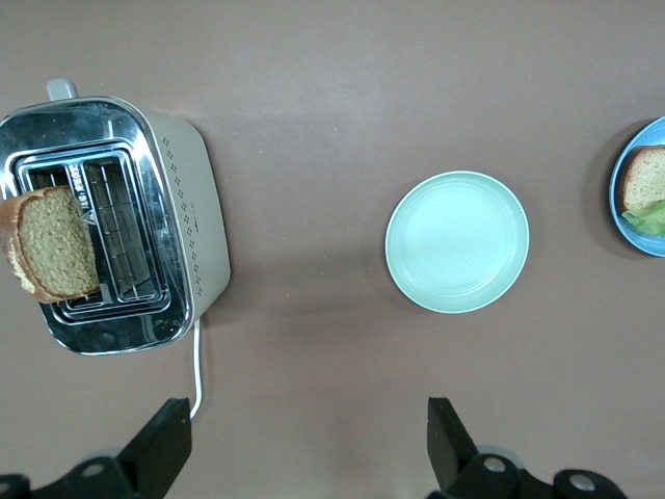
Question: Which way should the toaster slide to reach the farther side edge of the photo, right or left?
Answer: Right

Question: If a spotlight crossed the photo starting at the right edge, would it light the toaster before or after lighting the centre?
Answer: After

